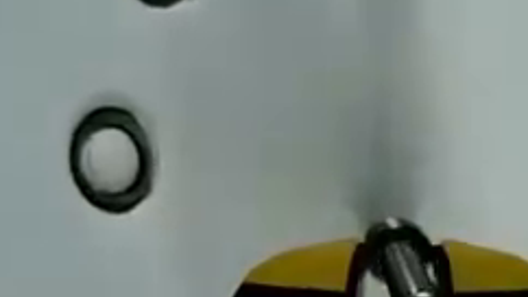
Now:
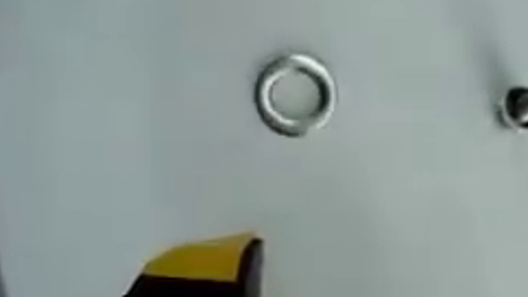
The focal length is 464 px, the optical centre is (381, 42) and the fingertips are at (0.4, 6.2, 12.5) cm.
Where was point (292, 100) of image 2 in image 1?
[109, 169]
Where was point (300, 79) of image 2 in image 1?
[119, 142]
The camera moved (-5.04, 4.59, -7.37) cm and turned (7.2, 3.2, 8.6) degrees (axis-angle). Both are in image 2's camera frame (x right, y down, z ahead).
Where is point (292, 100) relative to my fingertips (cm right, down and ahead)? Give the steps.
Same point in image 1: (109, 169)
Lens distortion: too large to triangulate
Depth ≈ 19.3 cm
Right of the camera = (x - centre x) × depth / focal length = (292 - 381) × 19.3 / 464 = -3.7 cm
Down from the camera = (y - centre y) × depth / focal length = (100 - 42) × 19.3 / 464 = 2.4 cm
Offset = (right, down, depth) - fingertips = (-3.7, 2.4, 19.3) - (0.4, 6.2, 12.5) = (-4.1, -3.8, 6.8) cm
Would closing now pinch that exact spot? no
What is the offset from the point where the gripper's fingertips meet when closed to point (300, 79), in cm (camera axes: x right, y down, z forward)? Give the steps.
Same point in image 1: (119, 142)
Lens distortion: too large to triangulate
Depth ≈ 19.7 cm
Right of the camera = (x - centre x) × depth / focal length = (300 - 381) × 19.7 / 464 = -3.4 cm
Down from the camera = (y - centre y) × depth / focal length = (79 - 42) × 19.7 / 464 = 1.6 cm
Offset = (right, down, depth) - fingertips = (-3.4, 1.6, 19.7) - (0.4, 6.2, 12.5) = (-3.8, -4.6, 7.2) cm
Would closing now pinch that exact spot? no
